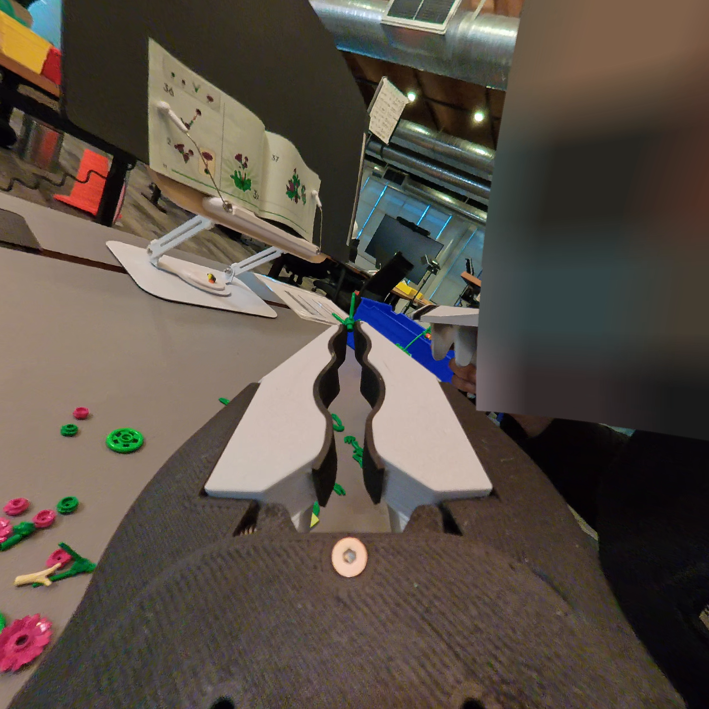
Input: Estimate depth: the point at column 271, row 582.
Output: It's about 4.7 centimetres away.
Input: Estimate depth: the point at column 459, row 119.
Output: It's about 456.6 centimetres away.
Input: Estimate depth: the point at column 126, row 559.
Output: It's about 5.3 centimetres away.
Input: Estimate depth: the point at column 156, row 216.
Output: It's about 327.6 centimetres away.
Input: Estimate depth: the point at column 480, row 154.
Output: It's about 445.9 centimetres away.
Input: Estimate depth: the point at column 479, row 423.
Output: It's about 8.1 centimetres away.
